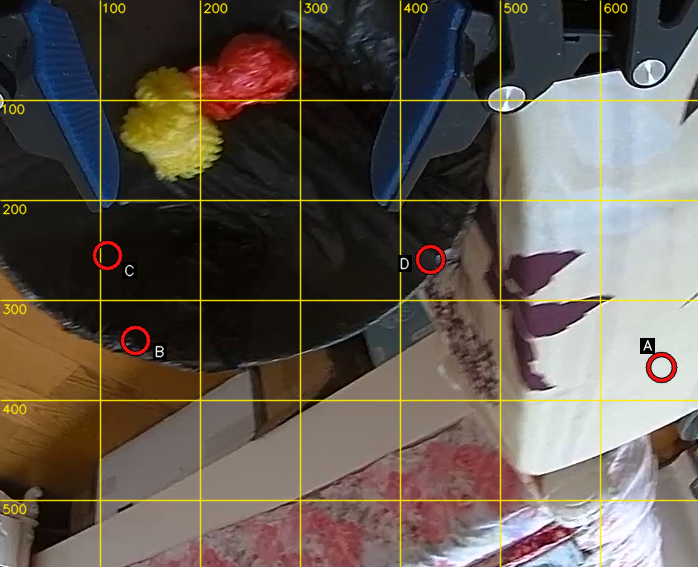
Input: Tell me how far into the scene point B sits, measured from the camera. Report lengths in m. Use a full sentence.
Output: Point B lies at roughly 0.30 metres from the camera.
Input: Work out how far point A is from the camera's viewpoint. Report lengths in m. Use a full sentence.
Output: Point A lies at roughly 0.32 metres from the camera.
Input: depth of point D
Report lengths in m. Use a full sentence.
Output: The depth of point D is 0.30 metres.
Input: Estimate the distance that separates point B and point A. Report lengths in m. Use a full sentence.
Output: The estimated distance from point A to point B is 0.36 metres.
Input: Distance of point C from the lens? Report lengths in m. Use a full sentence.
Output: Point C appears at a camera distance of 0.31 metres.
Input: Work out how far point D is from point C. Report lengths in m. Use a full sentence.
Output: Point D and point C sit about 0.20 metres from each other.
